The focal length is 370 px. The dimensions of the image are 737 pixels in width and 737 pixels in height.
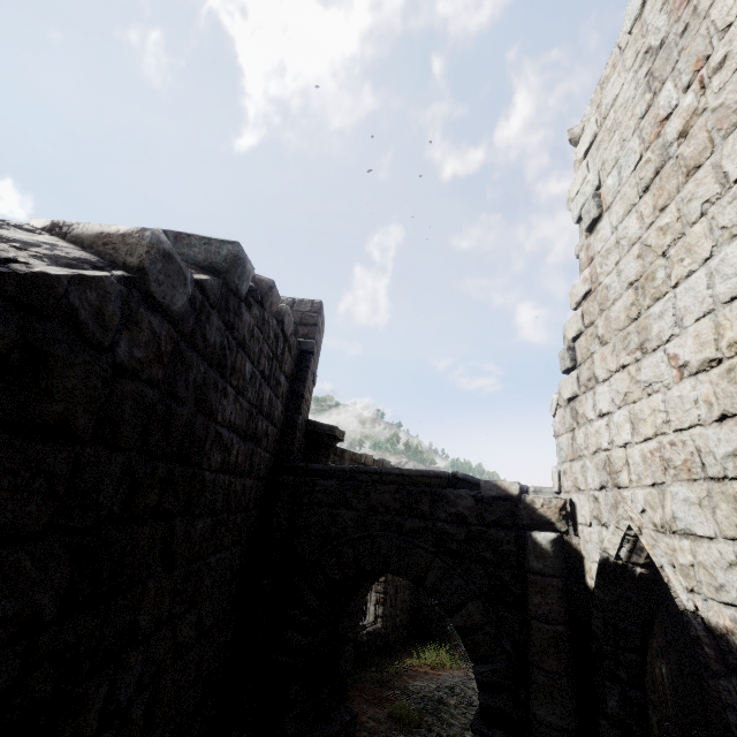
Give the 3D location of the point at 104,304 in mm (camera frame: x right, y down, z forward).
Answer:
(-1485, -359, 2070)

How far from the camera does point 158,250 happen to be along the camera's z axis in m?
2.46

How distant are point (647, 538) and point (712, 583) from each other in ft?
2.14

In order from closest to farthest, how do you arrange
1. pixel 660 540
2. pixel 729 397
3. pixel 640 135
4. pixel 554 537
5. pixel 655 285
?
1. pixel 729 397
2. pixel 660 540
3. pixel 655 285
4. pixel 640 135
5. pixel 554 537

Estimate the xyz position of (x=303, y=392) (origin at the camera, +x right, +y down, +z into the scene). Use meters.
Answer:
(-1.37, 0.50, 7.73)

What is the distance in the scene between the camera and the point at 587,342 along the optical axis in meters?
4.96

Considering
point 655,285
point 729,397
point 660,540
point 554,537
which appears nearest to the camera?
point 729,397

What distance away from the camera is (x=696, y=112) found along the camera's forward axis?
3174 millimetres

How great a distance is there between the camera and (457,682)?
11422 mm

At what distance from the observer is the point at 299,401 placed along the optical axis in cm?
765

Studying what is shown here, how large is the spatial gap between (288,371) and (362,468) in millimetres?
2342

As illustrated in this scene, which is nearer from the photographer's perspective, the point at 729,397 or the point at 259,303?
the point at 729,397

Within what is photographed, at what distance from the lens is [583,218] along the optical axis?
512 cm

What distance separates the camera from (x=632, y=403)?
385 centimetres

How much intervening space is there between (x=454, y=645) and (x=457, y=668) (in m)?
3.14

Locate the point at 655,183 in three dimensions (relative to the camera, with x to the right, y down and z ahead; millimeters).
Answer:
(2869, -1846, 3680)

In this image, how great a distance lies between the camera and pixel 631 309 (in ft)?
13.0

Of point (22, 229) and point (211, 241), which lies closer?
point (22, 229)

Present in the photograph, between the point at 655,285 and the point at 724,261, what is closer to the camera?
the point at 724,261

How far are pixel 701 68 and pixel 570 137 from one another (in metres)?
2.78

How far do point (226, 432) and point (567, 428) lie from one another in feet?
15.6

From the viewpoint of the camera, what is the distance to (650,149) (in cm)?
381

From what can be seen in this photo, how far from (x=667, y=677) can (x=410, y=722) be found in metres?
7.03
